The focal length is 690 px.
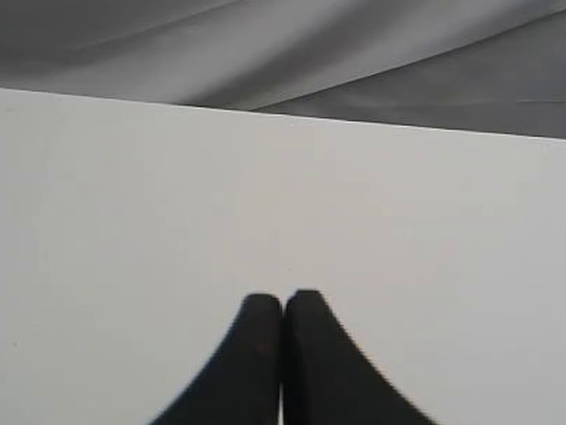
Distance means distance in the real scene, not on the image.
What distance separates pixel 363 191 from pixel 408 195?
0.037m

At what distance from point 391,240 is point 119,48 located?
84.1 cm

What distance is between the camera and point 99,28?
1182mm

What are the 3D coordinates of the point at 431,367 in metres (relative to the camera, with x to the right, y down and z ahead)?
(0.084, 0.088, 0.402)

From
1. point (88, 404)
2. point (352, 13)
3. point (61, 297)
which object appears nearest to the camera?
point (88, 404)

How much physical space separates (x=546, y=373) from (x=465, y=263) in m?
0.109

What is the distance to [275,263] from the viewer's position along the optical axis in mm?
489

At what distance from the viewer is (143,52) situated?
1209 millimetres

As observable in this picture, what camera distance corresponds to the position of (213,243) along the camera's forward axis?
51.2 centimetres

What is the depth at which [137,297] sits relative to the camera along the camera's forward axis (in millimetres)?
456

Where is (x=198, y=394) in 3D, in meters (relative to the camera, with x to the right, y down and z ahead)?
(-0.011, 0.023, 0.087)

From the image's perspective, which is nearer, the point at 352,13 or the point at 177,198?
the point at 177,198

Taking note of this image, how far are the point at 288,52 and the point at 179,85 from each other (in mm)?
205

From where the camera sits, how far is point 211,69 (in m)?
1.221

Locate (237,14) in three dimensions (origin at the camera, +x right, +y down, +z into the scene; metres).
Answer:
(-0.077, -0.335, 1.167)

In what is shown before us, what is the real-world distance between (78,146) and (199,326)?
298mm

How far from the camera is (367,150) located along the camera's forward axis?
2.130 feet

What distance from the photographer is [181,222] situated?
53.7cm

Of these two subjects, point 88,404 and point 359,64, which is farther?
point 359,64

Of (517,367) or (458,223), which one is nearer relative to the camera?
(517,367)

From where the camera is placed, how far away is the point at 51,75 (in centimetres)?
124.4

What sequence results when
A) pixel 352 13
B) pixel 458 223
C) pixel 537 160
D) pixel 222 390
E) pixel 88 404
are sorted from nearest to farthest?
pixel 222 390 → pixel 88 404 → pixel 458 223 → pixel 537 160 → pixel 352 13

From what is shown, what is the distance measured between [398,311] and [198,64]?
86.5 cm
